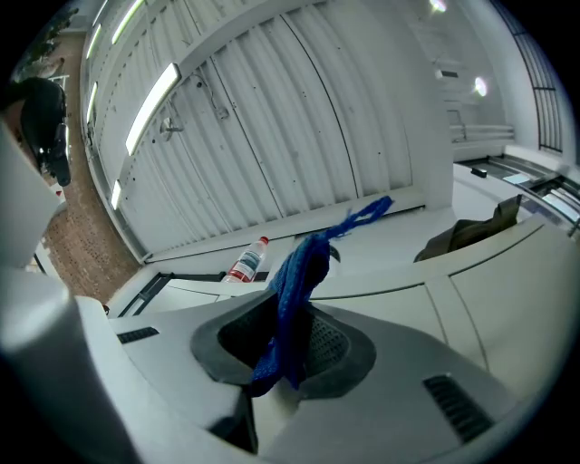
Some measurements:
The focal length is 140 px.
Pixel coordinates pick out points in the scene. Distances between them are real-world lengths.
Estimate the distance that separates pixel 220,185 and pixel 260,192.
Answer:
0.45 metres
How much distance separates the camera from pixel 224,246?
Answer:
1.44 metres
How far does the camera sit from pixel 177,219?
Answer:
1.73 metres
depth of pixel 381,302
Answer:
0.11 metres
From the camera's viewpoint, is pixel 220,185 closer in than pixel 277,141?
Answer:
nope
